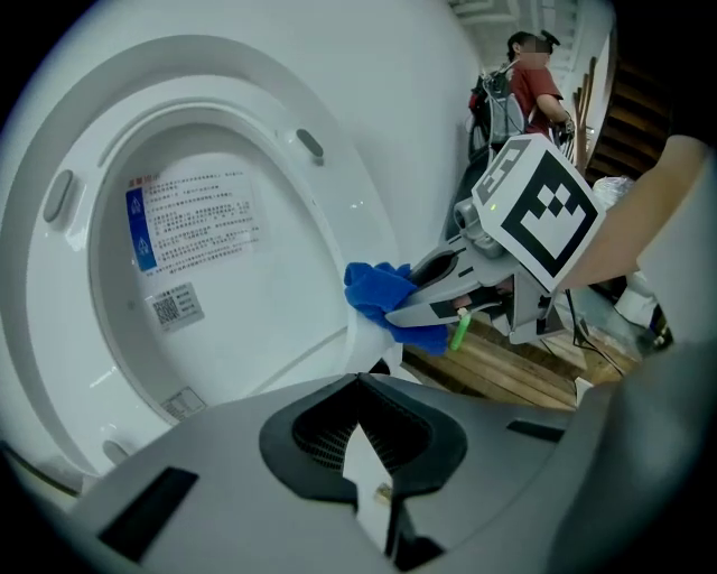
Q: the depth at the cloth at (380, 289)? Give it in m. Number only.
A: 0.168
Q: Say how far the cloth at (380, 289) is from the point at (463, 339). Give it in m. Number only.
A: 0.885
Q: Is the point at (253, 382) more than 0.4 m from where the picture was taken?
A: no
Q: Looking at this photo, is the point at (249, 211) farther from the camera than the point at (418, 372)?
A: no
